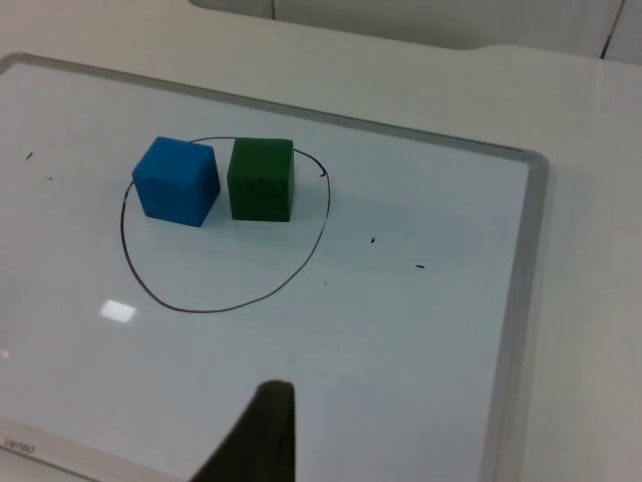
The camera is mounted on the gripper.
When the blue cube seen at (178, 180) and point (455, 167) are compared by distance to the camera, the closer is the blue cube seen at (178, 180).
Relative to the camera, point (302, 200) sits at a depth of 53.5 cm.
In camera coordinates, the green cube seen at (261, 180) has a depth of 47.4 cm.
